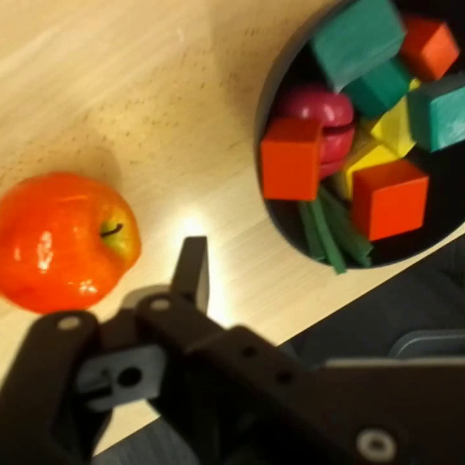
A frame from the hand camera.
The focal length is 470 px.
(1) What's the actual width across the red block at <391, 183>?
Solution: around 4.7 cm
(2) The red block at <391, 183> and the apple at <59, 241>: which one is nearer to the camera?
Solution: the apple
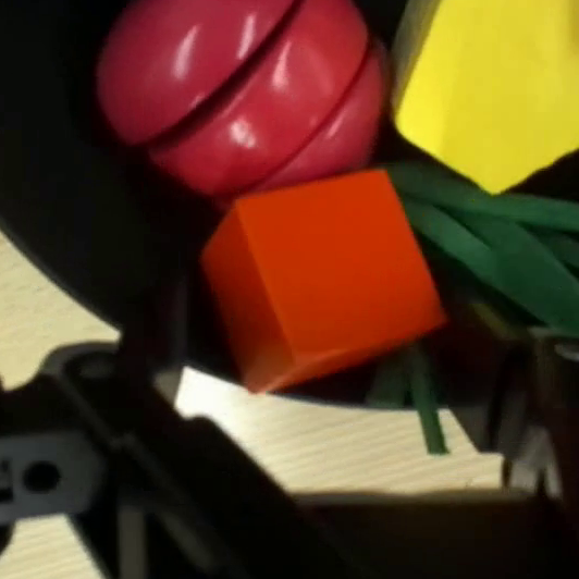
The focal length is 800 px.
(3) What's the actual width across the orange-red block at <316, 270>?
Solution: around 3.9 cm
